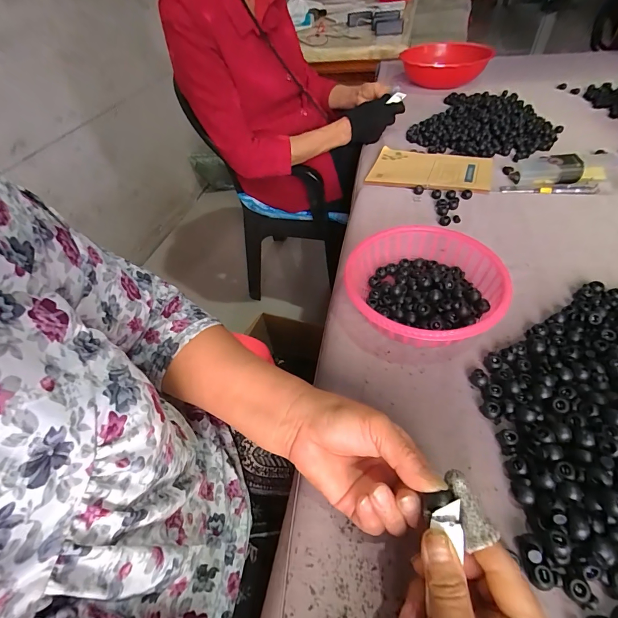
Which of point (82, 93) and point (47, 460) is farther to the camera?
point (82, 93)

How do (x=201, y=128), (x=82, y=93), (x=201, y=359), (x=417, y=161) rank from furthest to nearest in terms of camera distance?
1. (x=82, y=93)
2. (x=201, y=128)
3. (x=417, y=161)
4. (x=201, y=359)

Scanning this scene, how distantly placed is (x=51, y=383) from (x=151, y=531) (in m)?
0.13

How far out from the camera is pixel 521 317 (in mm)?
389

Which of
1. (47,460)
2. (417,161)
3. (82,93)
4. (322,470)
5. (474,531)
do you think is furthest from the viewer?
(82,93)

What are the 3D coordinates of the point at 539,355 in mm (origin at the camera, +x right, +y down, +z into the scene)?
(228, 46, 339)

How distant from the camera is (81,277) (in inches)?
9.48

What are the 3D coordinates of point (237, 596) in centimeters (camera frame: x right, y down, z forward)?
(-6.4, 25.6, 30.5)

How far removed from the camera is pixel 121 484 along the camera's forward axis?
0.657ft

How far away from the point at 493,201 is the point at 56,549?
0.64m

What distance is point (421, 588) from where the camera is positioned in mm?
207

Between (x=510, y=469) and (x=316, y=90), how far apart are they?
0.99 meters

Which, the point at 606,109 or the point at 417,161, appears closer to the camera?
the point at 417,161

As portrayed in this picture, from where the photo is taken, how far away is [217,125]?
27.80 inches

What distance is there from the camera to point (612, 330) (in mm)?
345

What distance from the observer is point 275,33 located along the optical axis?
0.81 m

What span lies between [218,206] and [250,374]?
67.91 inches

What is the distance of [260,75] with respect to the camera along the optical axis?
72.6 centimetres

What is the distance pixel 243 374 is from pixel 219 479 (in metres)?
0.12

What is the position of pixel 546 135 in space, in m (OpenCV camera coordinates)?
(0.495, -0.361, 0.715)

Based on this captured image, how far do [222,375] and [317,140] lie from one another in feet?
2.06

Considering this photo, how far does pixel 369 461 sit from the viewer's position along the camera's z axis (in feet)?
0.88

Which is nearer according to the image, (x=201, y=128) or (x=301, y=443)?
(x=301, y=443)
